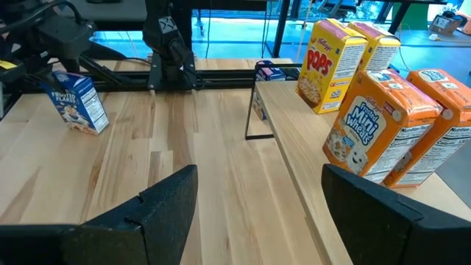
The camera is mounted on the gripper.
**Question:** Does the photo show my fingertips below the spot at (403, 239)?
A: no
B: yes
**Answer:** A: no

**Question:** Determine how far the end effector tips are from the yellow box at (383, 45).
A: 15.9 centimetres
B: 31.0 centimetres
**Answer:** B: 31.0 centimetres

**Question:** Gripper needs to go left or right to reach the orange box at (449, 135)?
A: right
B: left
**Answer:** A: right

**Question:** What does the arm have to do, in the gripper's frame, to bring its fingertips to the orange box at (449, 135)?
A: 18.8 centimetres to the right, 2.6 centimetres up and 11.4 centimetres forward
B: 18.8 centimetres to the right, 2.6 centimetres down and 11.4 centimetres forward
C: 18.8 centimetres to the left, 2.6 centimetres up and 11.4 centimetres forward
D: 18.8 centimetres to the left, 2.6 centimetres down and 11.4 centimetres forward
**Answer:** B: 18.8 centimetres to the right, 2.6 centimetres down and 11.4 centimetres forward

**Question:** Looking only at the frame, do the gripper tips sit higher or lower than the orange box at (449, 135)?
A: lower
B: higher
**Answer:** A: lower

